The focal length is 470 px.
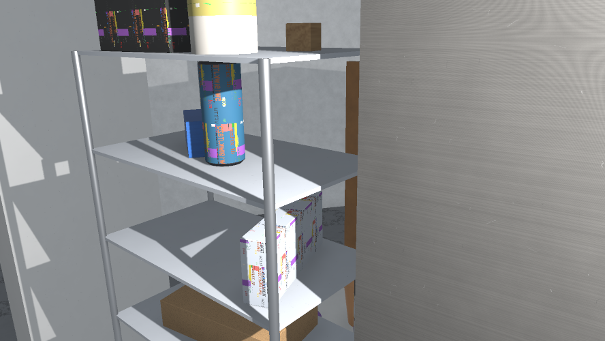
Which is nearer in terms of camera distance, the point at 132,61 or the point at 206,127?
the point at 206,127

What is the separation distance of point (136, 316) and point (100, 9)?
19.09 inches

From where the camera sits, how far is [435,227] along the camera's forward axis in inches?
16.85

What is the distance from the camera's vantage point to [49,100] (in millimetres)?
1345

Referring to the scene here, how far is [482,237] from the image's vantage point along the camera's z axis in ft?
1.327

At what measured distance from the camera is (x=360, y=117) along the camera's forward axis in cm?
44.6

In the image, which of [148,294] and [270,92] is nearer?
[270,92]

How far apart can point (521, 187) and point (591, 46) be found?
0.115 meters

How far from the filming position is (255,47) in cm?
53.1

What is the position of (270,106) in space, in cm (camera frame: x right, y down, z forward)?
(-3.0, -6.0, 43.6)

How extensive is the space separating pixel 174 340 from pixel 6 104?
3.017 ft

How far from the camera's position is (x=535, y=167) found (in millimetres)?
365

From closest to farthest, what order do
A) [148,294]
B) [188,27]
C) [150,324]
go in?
[188,27]
[150,324]
[148,294]

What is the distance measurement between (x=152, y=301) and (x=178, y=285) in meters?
0.062

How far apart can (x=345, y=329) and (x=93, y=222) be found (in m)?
1.069

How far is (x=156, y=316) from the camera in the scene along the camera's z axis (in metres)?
0.785

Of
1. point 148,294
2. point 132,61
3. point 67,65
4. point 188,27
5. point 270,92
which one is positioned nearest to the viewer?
point 270,92

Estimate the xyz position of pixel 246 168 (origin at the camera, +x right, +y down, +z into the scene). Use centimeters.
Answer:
(-7.1, -0.3, 60.0)

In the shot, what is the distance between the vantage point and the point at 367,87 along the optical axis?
433 millimetres

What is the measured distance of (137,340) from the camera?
1722mm

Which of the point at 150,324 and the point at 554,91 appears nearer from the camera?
the point at 554,91

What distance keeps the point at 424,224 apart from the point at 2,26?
1269mm

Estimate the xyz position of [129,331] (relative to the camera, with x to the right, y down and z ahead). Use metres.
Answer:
(-0.621, 0.575, 1.686)
